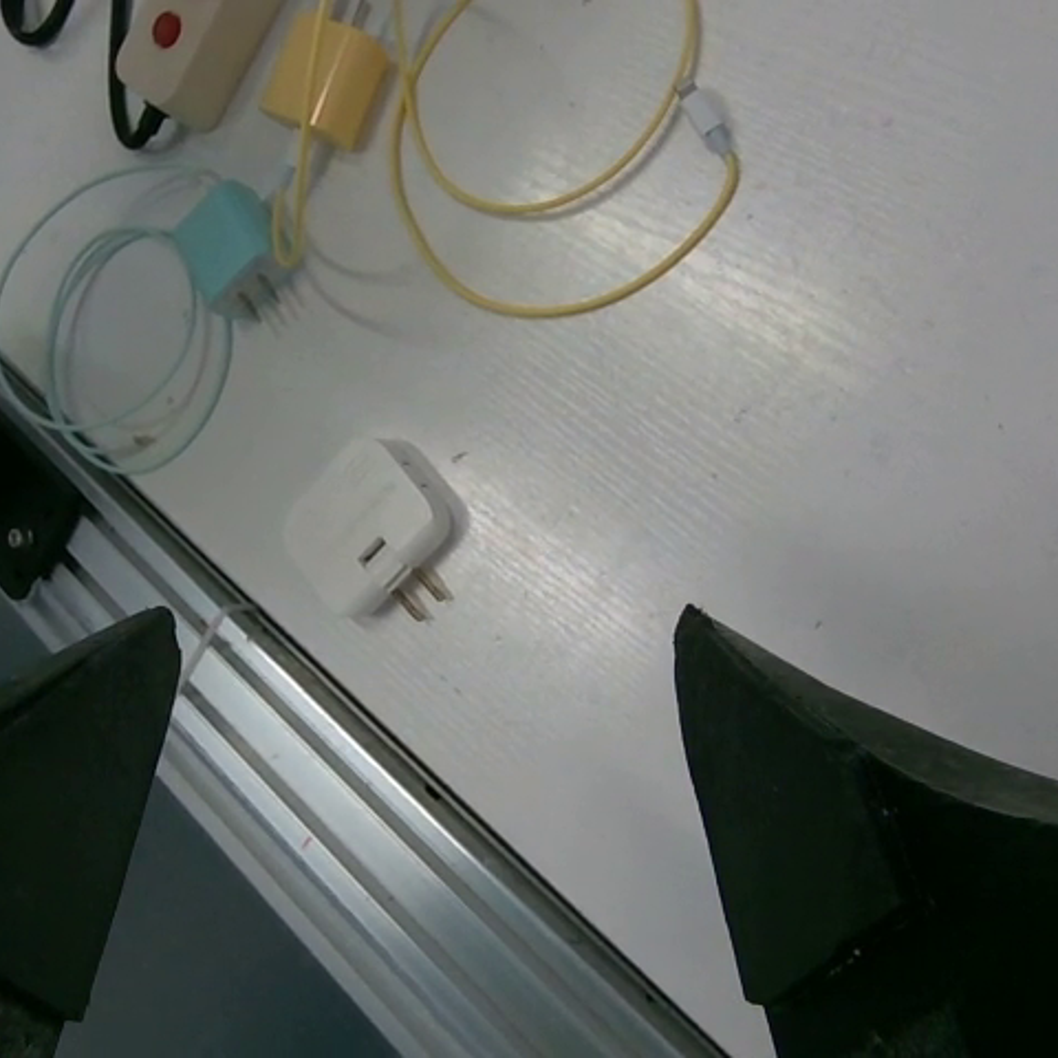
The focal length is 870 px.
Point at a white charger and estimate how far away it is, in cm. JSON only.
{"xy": [362, 534], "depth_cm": 35.0}
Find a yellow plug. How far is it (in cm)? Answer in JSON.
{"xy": [353, 65], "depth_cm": 35.4}
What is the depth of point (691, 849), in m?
0.300
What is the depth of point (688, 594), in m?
0.303
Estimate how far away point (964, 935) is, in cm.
6.4
